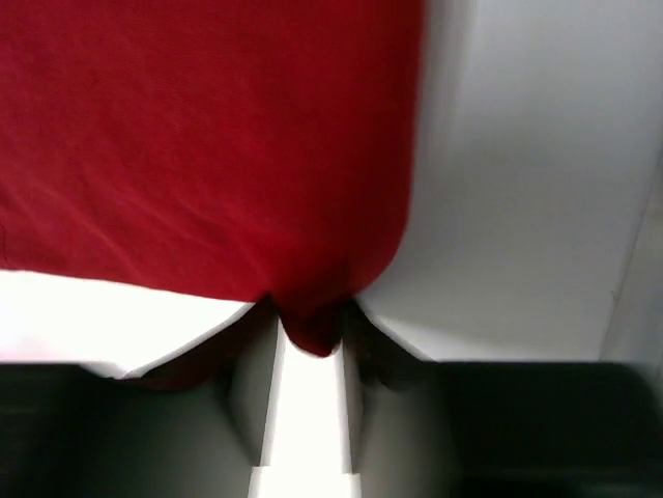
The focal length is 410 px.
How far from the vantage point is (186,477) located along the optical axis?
0.06 m

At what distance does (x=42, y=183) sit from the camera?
5.46 inches

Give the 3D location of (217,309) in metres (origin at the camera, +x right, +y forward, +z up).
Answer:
(-0.044, 0.169, -0.024)

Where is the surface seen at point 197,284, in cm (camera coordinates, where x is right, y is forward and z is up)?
(-4.7, 15.3, -1.2)

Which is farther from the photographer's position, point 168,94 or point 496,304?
point 496,304

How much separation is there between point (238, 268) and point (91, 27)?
0.08 metres

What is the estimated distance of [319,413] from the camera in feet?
0.70

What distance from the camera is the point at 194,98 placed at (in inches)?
3.74

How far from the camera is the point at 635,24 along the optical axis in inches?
2.76

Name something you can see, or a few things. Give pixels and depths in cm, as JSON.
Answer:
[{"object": "red cloth", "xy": [208, 136], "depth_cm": 10.2}]

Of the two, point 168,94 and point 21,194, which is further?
point 21,194

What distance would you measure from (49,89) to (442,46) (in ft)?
0.33

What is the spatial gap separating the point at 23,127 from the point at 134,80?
0.05m

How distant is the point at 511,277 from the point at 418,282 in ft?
0.09

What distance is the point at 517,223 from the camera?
102 mm

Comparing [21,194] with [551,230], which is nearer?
[551,230]

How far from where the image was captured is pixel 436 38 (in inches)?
3.25

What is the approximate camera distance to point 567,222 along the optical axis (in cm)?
9.7
